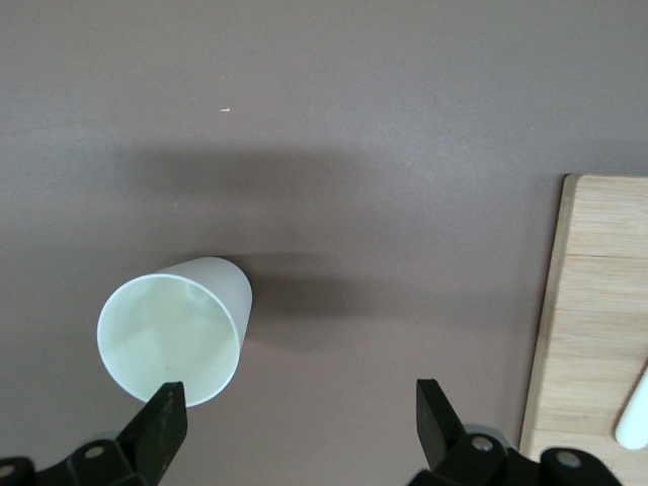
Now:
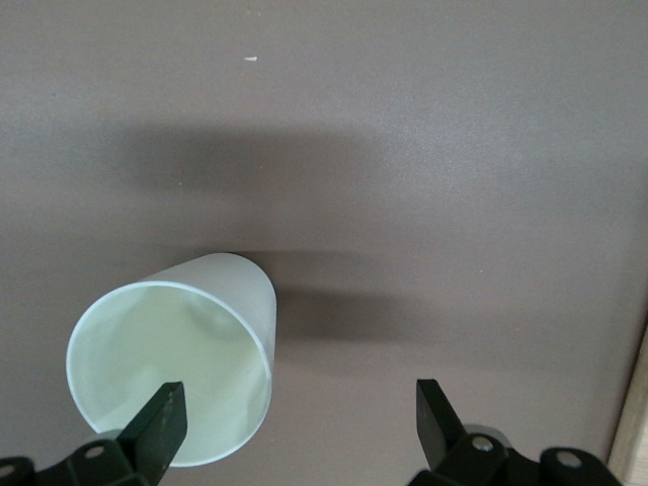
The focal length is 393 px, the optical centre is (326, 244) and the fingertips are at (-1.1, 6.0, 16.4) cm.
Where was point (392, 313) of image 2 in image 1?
[349, 293]
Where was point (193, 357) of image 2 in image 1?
[187, 334]
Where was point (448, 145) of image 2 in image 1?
[400, 160]
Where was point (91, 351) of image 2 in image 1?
[114, 328]
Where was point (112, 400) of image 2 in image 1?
[130, 364]
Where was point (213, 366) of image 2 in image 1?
[203, 341]
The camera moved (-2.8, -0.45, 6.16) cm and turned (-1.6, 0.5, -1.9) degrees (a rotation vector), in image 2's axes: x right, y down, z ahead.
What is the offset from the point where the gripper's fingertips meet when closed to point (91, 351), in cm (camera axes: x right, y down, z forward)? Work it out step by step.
Same point in image 1: (114, 328)
Lens distortion: small
Without the rotation = (114, 328) rotated by (1.6, -0.5, 1.9) degrees = (108, 310)
Disparity in y = 310 - 351 = -41 px
Pixels from centre = 310 - 244 = 66 px
Depth = (focal length * move down - pixels from centre * move ahead) / disparity = (393 * (-0.45) - 66 * 6.16) / (-41) = (-176.85 - 406.56) / (-41) = -583.41 / (-41) = 14.2 cm
Right of the camera = (x - centre x) * depth / focal length = (91 - 326) * 14.2 / 393 = -8.5 cm
Down from the camera = (y - centre y) * depth / focal length = (351 - 244) * 14.2 / 393 = 3.9 cm
From the fingertips = (right, down, depth) - fingertips = (-8.5, 3.9, 14.2) - (-1.1, 6.0, 16.4) = (-7.4, -2.1, -2.2) cm
Would the fingertips close on that exact spot? no
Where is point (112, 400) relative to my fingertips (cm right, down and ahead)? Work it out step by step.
Same point in image 1: (130, 364)
Lens distortion: small
Without the rotation = (130, 364) rotated by (1.6, -0.5, 1.9) degrees = (124, 346)
Disparity in y = 346 - 400 = -54 px
Pixels from centre = 346 - 244 = 102 px
Depth = (focal length * move down - pixels from centre * move ahead) / disparity = (393 * (-0.45) - 102 * 6.16) / (-54) = (-176.85 - 628.32) / (-54) = -805.17 / (-54) = 14.9 cm
Right of the camera = (x - centre x) * depth / focal length = (112 - 326) * 14.9 / 393 = -8.1 cm
Down from the camera = (y - centre y) * depth / focal length = (400 - 244) * 14.9 / 393 = 5.9 cm
From the fingertips = (right, down, depth) - fingertips = (-8.1, 5.9, 14.9) - (-1.1, 6.0, 16.4) = (-7.0, -0.1, -1.5) cm
Would the fingertips close on that exact spot? no
